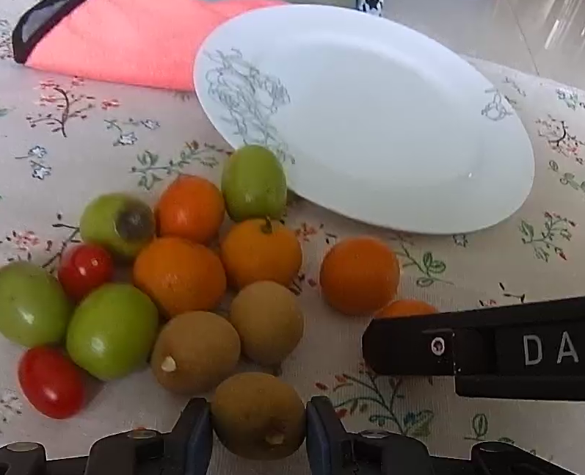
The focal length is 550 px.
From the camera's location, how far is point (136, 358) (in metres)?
0.17

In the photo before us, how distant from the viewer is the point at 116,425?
0.17 metres

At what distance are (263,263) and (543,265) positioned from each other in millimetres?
157

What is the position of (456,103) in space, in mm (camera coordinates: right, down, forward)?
(107, -89, 341)

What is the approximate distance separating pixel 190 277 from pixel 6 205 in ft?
0.34

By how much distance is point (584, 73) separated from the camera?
1.45m

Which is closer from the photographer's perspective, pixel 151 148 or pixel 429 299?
pixel 429 299

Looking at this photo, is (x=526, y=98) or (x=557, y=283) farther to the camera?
(x=526, y=98)

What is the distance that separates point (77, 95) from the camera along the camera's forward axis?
11.35 inches

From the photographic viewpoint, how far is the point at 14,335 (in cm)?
16.8

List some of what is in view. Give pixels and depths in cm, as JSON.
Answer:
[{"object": "pink cloth", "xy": [131, 37], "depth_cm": 30.1}]

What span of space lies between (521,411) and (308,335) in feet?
0.31

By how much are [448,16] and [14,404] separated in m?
1.55

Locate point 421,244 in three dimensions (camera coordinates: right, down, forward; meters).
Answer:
(0.061, 0.003, 0.253)

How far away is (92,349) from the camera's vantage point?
163 millimetres

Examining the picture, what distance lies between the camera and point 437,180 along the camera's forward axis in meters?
0.29

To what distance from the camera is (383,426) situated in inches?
7.36

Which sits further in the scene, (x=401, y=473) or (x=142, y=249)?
(x=142, y=249)
